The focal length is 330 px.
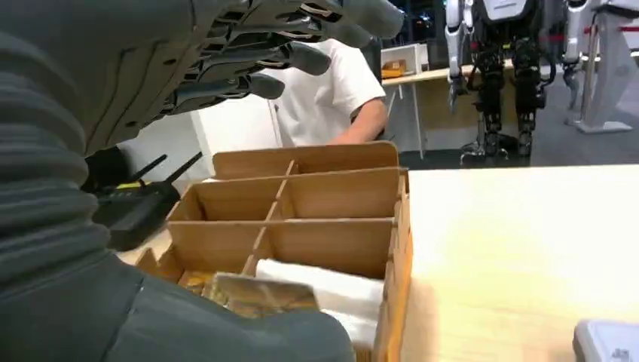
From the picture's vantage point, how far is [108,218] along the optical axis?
475 millimetres

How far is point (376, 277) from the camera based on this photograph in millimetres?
243

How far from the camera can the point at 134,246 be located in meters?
0.438

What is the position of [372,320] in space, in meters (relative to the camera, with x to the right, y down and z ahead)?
(0.032, 0.082, 0.194)

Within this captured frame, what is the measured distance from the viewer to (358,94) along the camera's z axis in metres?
0.792

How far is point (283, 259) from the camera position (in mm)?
255

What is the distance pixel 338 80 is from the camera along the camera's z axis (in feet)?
2.628

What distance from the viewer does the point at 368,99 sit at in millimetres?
793

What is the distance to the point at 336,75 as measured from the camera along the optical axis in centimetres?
79.9

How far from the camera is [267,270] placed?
224 millimetres
